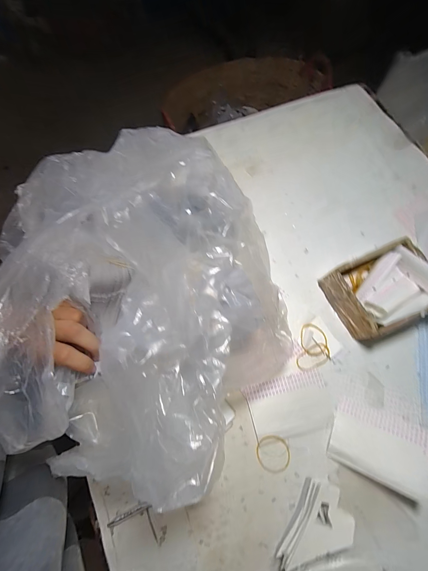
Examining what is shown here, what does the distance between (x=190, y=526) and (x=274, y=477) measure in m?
0.11

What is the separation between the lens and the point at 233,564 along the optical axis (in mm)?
302

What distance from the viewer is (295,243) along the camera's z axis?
1.424 ft

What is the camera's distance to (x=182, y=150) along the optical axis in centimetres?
31.9

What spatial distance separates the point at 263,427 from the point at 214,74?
1.32 m

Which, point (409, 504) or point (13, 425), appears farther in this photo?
point (409, 504)

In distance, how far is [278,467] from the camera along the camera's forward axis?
1.096 ft

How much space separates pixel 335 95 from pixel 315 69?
759mm

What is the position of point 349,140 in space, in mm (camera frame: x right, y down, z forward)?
(253, -271, 492)

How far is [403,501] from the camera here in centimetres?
33.1

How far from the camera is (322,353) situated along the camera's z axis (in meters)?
0.38

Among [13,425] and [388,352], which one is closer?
[13,425]

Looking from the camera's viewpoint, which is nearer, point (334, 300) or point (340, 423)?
point (340, 423)

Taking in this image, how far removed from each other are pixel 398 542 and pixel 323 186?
502mm

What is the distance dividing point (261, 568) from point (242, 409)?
0.17 m

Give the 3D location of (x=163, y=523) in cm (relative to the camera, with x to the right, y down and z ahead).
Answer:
(-6.1, 28.3, 31.3)

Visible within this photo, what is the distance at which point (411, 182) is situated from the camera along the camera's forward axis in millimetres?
469

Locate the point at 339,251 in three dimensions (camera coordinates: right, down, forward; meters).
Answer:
(0.207, -0.056, 0.431)

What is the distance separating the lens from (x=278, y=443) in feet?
1.12

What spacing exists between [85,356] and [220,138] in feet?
1.39

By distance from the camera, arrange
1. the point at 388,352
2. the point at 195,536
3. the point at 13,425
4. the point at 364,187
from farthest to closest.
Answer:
the point at 364,187 → the point at 388,352 → the point at 195,536 → the point at 13,425

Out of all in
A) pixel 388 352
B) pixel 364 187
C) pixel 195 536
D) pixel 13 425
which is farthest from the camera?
pixel 364 187

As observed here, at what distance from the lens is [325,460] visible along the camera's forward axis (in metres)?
0.33
